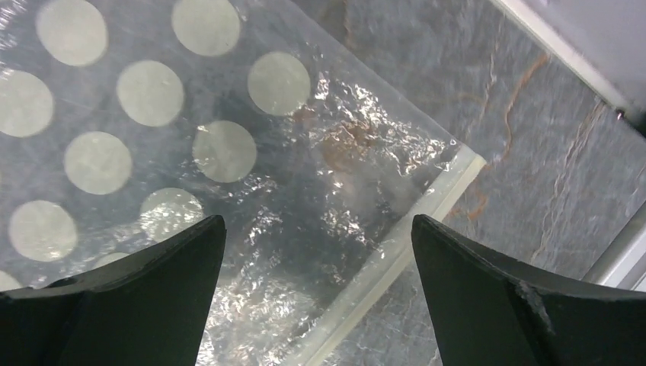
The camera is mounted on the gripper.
How far does the camera sit from the surface at (81, 308)? A rough figure will do.
6 centimeters
How far does the camera sit from the surface at (412, 20)? A rough figure will do.
16 centimeters
How far does the camera sit from the surface at (410, 64)? A rough figure will do.
16 centimeters
